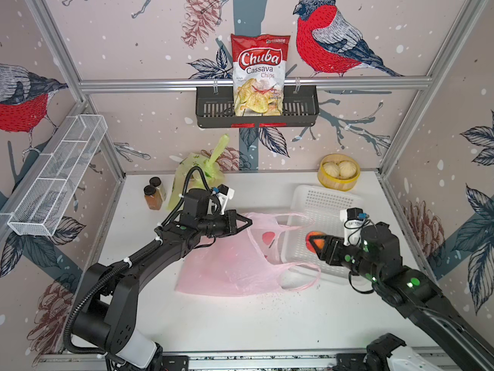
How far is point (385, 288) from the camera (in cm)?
53.9
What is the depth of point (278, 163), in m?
1.254
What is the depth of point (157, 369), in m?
0.673
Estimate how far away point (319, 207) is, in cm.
106.4
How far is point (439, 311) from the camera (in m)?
0.484
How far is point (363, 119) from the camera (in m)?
1.114
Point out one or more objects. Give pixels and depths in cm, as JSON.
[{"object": "brown spice jar", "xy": [153, 199], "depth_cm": 105.8}, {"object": "white wire mesh shelf", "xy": [86, 131], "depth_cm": 94.2}, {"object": "yellow bowl with buns", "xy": [337, 172], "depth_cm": 115.4}, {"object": "Chuba cassava chips bag", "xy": [258, 88], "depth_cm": 86.8}]
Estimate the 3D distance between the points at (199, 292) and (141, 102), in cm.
72.6
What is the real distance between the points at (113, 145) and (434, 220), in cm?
126.4
